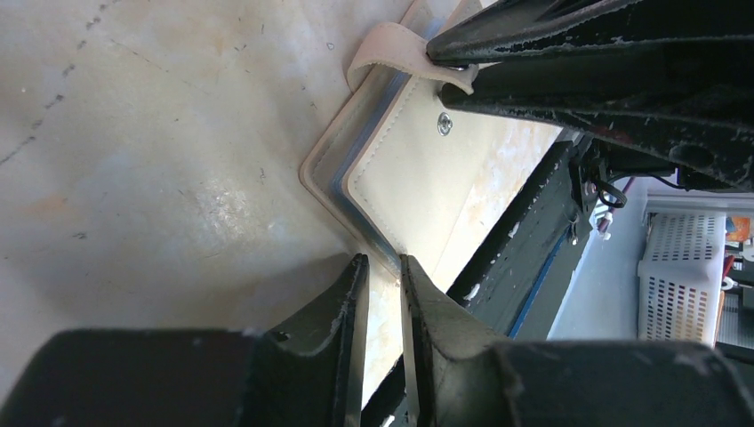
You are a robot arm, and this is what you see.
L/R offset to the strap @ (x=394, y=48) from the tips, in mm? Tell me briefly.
Looks like 4 mm right.

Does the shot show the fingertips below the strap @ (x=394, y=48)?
Yes.

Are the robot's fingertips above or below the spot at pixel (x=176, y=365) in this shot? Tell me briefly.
The robot's fingertips appear above the spot at pixel (x=176, y=365) in the shot.

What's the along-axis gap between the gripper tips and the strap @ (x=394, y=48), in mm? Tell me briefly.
Looks like 47 mm.

